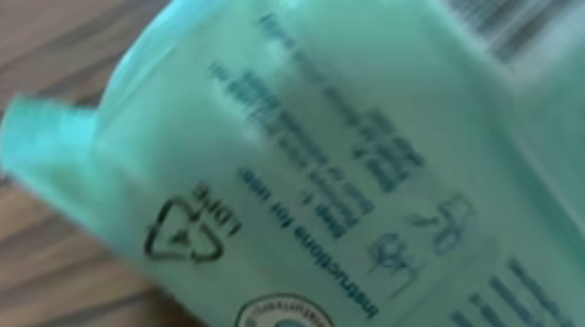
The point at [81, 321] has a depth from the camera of 10.9 cm.
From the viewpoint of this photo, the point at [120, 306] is 10.8 cm away.
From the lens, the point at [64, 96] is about 10.5 cm away.
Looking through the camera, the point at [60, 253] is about 10.8 cm away.
